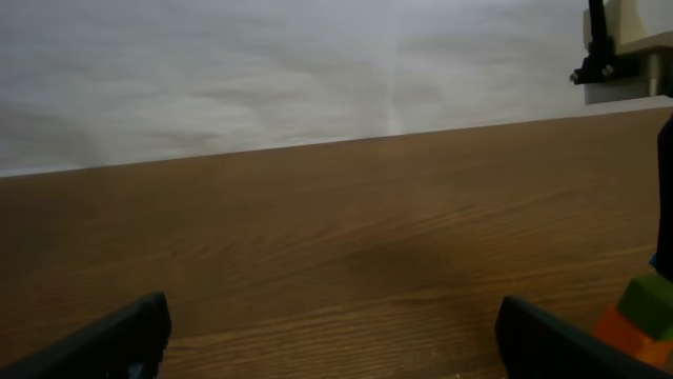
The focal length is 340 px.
(1) Left or right of the claw is the green cube at <646, 301>? Answer in a sentence.
Solution: In this image, the green cube at <646, 301> sits on the gripper's right.
(2) Give the lateral move that would center the gripper on the orange cube at <615, 332>. Answer in a sentence.
Solution: Seen from the wrist camera, the orange cube at <615, 332> is offset from the fingertips by 18.8 centimetres right.
(3) Distance from the jaw tips to the orange cube at <615, 332> along the approach axis? Answer in a sentence.
Solution: Only counting the approach direction, the orange cube at <615, 332> is forward of the fingertip plane by 10.3 centimetres.
(4) Where does the orange cube at <615, 332> lie vertically with respect to the gripper's line of approach, according to the wrist camera? Answer in a sentence.
Solution: From the hand camera's perspective, the orange cube at <615, 332> is offset from the gripper centerline by 11.3 centimetres down.
(5) Is the gripper going to be short of the green cube at <646, 301> even after moving 4.4 centimetres in the direction it points?
Solution: Yes.
